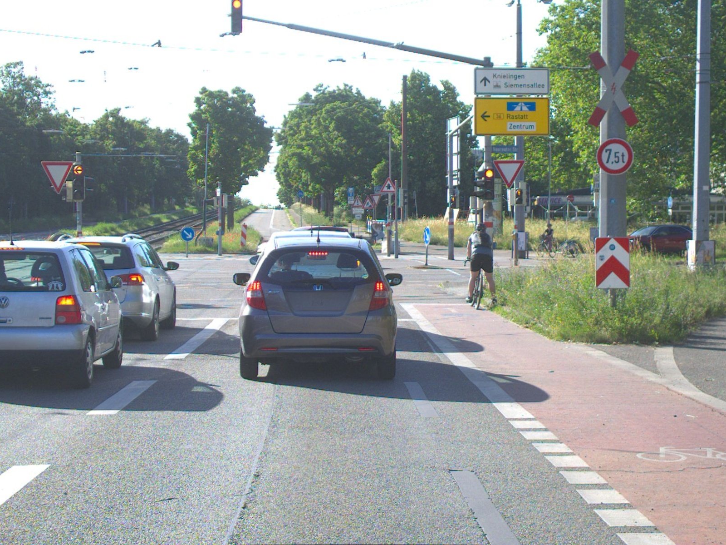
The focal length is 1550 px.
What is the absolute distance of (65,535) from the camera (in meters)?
7.92

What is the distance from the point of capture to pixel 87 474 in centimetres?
995

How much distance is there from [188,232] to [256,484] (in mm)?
68649

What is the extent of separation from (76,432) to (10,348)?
10.6 feet

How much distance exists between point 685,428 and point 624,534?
15.2 ft

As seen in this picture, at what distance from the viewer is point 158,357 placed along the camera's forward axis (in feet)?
62.2

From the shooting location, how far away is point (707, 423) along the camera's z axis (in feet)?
43.2

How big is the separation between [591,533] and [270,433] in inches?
168

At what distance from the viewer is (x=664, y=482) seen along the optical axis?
999cm

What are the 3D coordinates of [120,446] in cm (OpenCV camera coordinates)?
(-175, 124, 1117)

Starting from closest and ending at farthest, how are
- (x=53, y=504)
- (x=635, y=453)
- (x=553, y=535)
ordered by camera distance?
(x=553, y=535) < (x=53, y=504) < (x=635, y=453)

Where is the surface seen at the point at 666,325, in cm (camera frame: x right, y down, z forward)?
(447, 77, 2290)

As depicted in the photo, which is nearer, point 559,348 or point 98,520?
point 98,520

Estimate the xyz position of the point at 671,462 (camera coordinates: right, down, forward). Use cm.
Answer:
(213, 130, 1076)

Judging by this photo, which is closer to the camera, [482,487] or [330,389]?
[482,487]

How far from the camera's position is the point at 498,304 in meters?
32.2

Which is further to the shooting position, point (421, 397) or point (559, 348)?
point (559, 348)

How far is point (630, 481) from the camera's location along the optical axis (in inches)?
389

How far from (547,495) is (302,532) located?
6.29ft

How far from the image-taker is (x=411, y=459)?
35.4ft

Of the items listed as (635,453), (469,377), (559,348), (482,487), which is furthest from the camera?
(559,348)

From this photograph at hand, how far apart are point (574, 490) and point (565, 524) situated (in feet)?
3.78

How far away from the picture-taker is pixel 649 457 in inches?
431
